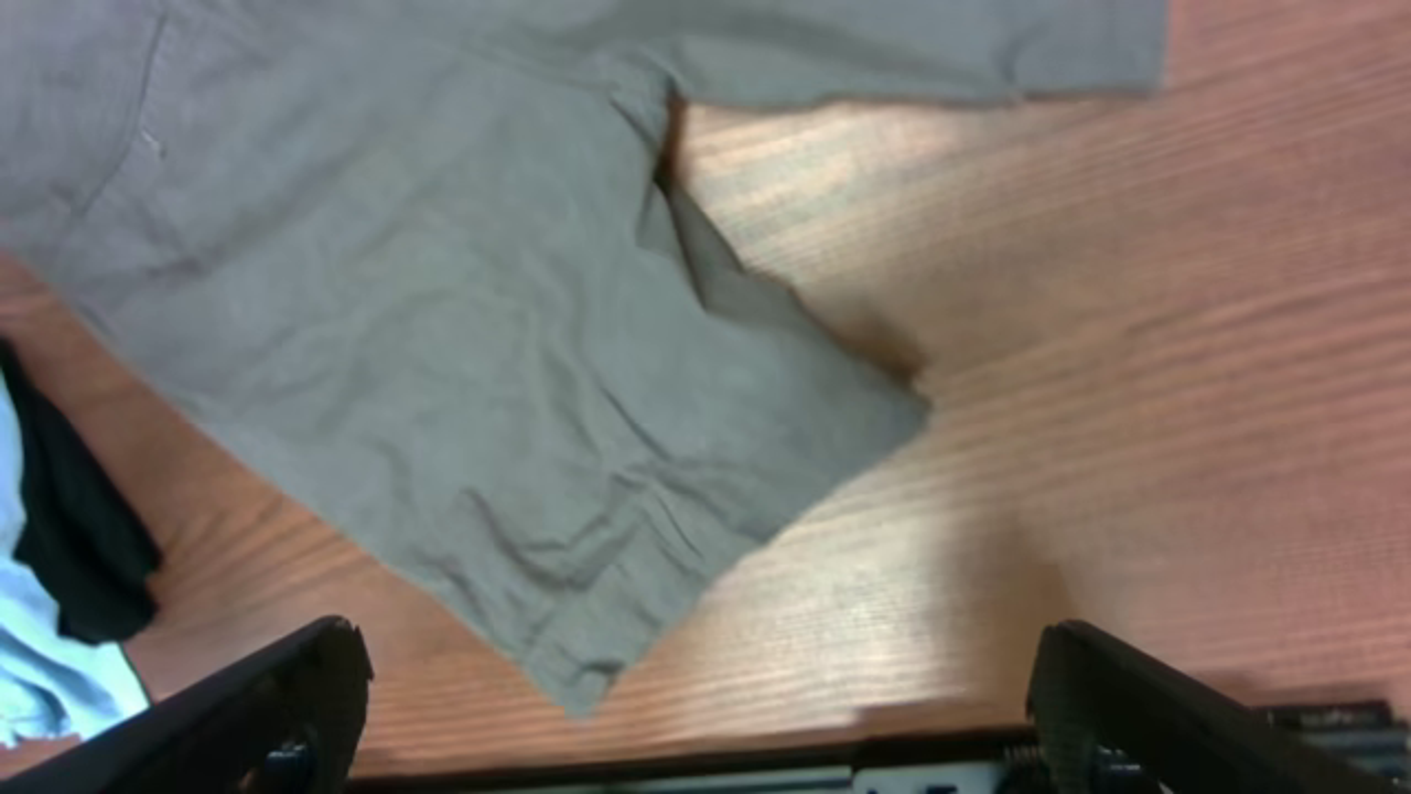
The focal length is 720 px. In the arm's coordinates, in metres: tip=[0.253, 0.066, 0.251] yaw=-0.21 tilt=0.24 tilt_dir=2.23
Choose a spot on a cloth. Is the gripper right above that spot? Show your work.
Cloth: at (336, 206)
Going straight down, the gripper lands at: (802, 323)
Gap right in the picture ≈ -0.249 m
Gap up in the picture ≈ 0.052 m
Picture right, in the arm's axes = (cos(yaw), sin(yaw)) = (cos(-0.21), sin(-0.21)) = (0.978, -0.208)
Picture up, in the arm's axes = (-sin(yaw), cos(yaw)) = (0.208, 0.978)
Move = gap right × picture right + gap up × picture up = -0.249 × (0.978, -0.208) + 0.052 × (0.208, 0.978) = (-0.233, 0.103) m
New position = tip + move = (0.253, 0.066) + (-0.233, 0.103) = (0.020, 0.169) m
Distance to move = √((-0.233)² + 0.103²) = 0.255 m
Lined up (within 0.02 m)? 0.255 ≥ 0.02, so no
